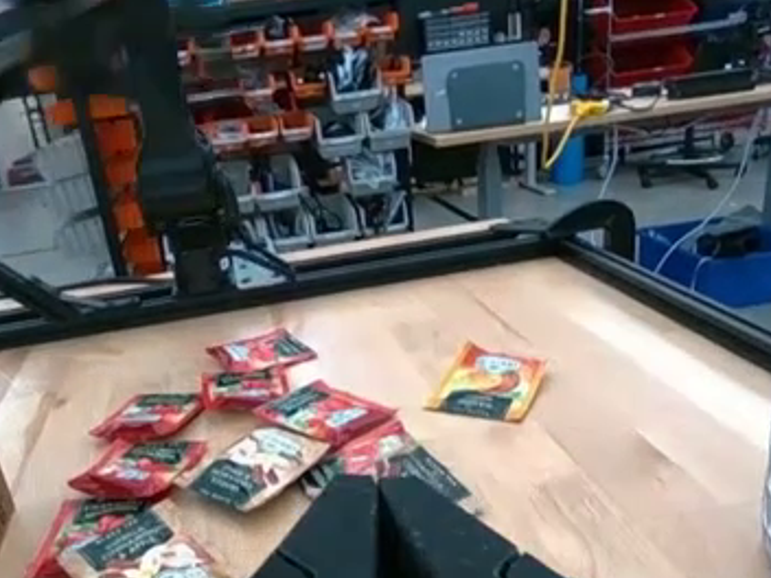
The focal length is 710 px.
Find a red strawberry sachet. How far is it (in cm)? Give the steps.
Location: (272, 351)
Opposite edges: (222, 363), (301, 342)
Apparent span = √((301 − 222)² + (363 − 342)²) = 82 px
Real span ≈ 7.1 cm
Distance = focal length × real span / apparent span = 710 × 7.1 / 82 = 61.5 cm
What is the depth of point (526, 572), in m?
0.070
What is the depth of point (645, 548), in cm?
32.4
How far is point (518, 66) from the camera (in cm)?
216.4
